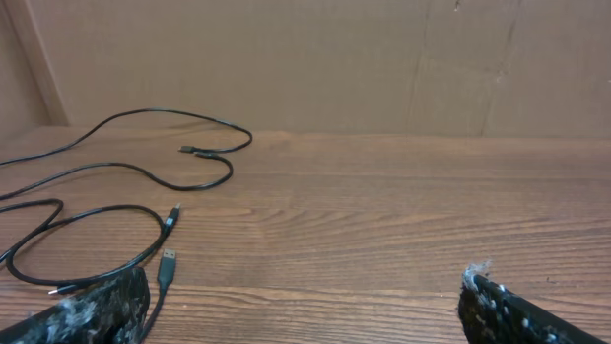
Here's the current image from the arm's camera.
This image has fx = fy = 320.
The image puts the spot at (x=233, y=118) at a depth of 62.3 cm.
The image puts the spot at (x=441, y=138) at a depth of 60.0 cm.
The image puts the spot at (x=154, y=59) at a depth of 57.7 cm.
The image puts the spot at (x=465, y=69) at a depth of 55.6 cm.
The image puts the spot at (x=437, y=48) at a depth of 54.3 cm.
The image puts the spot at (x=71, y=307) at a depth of 6.7 cm.
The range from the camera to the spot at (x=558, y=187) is 45.0 cm.
